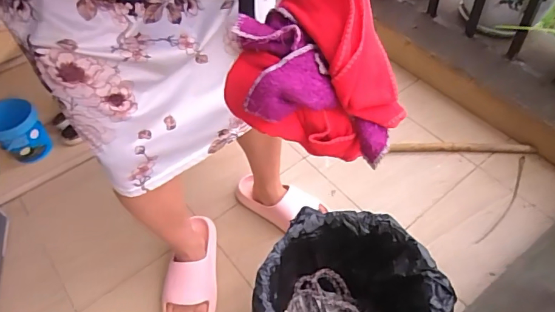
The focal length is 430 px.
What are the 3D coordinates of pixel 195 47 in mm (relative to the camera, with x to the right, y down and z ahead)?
(-108, -144, 568)

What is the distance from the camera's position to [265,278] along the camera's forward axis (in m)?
0.62

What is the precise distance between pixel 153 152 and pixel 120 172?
5.3 centimetres

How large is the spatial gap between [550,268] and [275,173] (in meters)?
0.54

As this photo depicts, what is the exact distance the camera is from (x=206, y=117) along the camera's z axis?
0.65 metres

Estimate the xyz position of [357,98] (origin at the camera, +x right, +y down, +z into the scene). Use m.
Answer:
(0.072, -0.051, 0.380)

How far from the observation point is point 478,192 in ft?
3.27

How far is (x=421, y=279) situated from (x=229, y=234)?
0.47 meters

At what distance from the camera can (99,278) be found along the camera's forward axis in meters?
0.92

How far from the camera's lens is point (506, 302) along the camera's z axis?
703mm

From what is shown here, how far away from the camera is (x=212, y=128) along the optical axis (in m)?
0.66

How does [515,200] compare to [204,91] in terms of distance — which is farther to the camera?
[515,200]

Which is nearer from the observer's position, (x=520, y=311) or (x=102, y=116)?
(x=102, y=116)

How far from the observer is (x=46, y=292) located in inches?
35.45

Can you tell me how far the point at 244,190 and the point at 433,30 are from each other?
707 mm

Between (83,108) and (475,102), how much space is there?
3.152ft

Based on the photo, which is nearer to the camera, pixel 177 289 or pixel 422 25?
pixel 177 289

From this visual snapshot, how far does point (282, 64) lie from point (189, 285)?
2.015ft

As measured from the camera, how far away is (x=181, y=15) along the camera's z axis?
0.58m

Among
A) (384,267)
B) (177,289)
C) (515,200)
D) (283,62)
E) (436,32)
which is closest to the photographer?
(283,62)

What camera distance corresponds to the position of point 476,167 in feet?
3.39

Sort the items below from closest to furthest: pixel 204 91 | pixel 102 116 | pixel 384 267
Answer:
pixel 102 116 < pixel 204 91 < pixel 384 267

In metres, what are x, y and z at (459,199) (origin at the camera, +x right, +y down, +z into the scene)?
(0.427, 0.101, 0.988)
